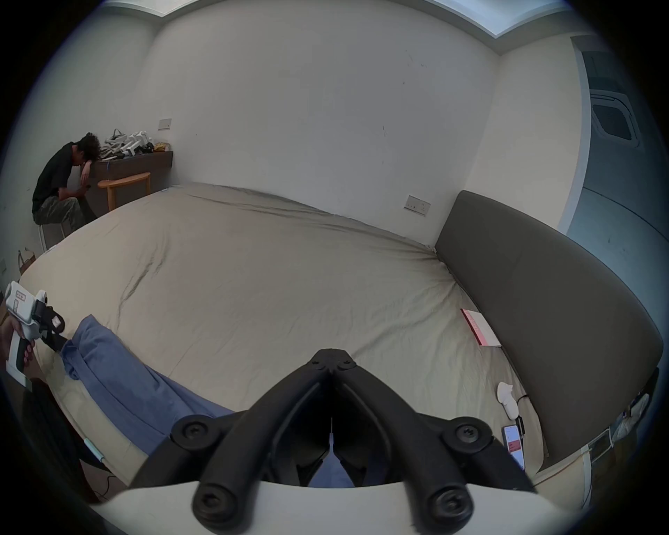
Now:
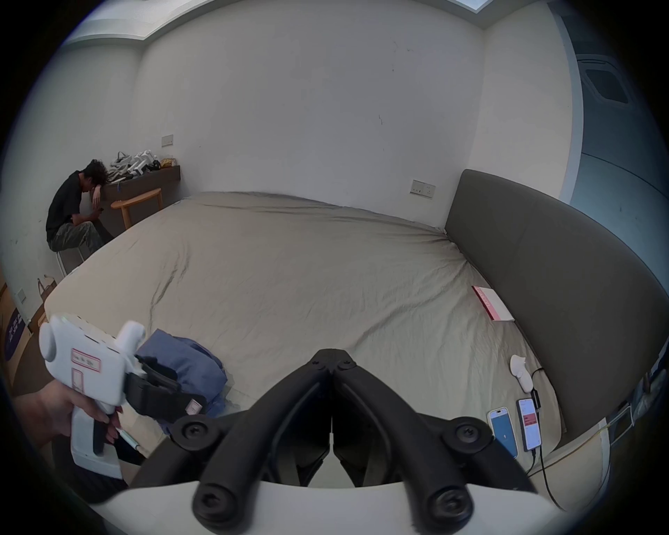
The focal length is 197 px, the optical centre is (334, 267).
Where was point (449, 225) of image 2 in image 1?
[439, 244]
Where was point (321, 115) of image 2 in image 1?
[324, 118]
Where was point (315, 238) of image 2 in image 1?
[303, 245]
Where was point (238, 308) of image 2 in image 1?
[214, 315]
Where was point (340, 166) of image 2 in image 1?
[336, 173]
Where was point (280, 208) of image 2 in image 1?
[270, 209]
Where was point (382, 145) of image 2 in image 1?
[381, 156]
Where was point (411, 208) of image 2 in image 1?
[403, 223]
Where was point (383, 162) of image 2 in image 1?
[381, 173]
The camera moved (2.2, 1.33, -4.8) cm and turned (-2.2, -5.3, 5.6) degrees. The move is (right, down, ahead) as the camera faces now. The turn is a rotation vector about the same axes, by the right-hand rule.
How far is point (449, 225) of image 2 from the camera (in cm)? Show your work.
Match in image 1: (439, 244)
Lens distortion: too large to triangulate
Depth ~ 124.7 cm
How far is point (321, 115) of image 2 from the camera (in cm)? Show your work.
Match in image 1: (324, 118)
Lens distortion: too large to triangulate
Depth ~ 104.4 cm
